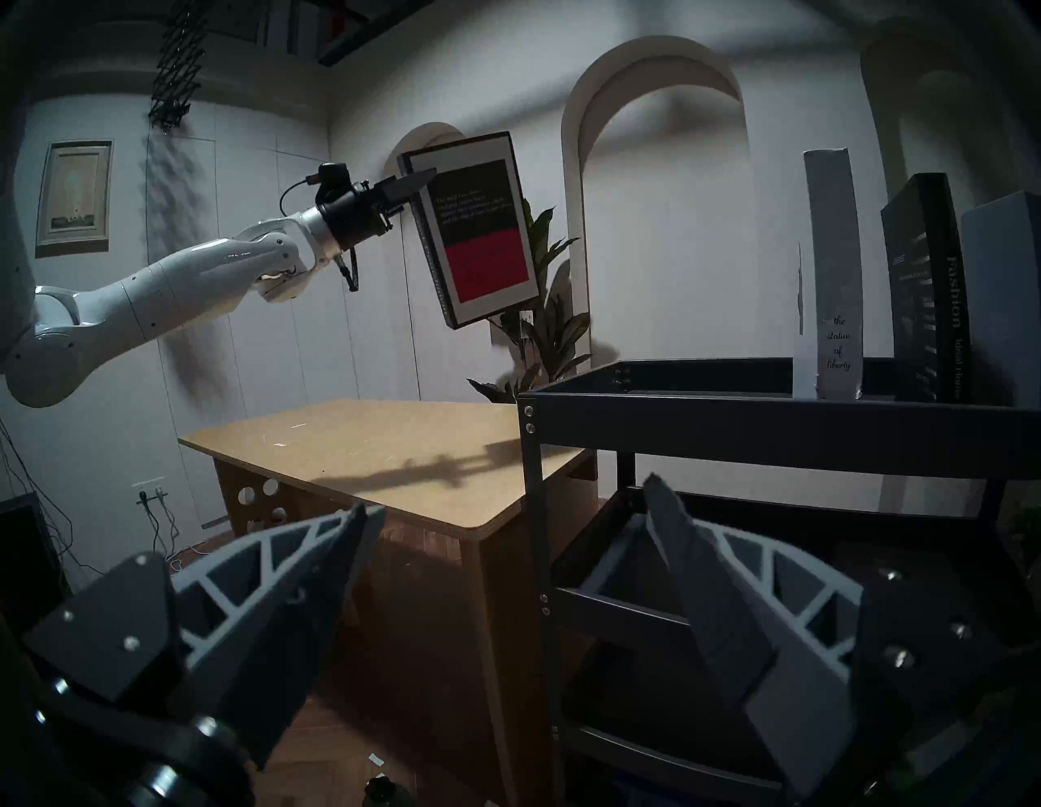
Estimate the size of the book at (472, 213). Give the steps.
True size ~ 26.3 cm
Edge pixels: (452, 142), (500, 312)
Apparent size = sqrt((500 - 452)**2 + (312 - 142)**2) = 177 px
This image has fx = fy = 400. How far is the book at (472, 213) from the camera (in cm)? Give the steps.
Distance = focal length * true size / apparent size = 400 * 26.3 / 177 = 59.4 cm
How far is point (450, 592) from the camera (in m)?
1.519
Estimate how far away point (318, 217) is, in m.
0.497
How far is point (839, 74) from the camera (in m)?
1.075
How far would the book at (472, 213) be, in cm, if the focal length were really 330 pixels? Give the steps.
Distance = focal length * true size / apparent size = 330 * 26.3 / 177 = 49.0 cm
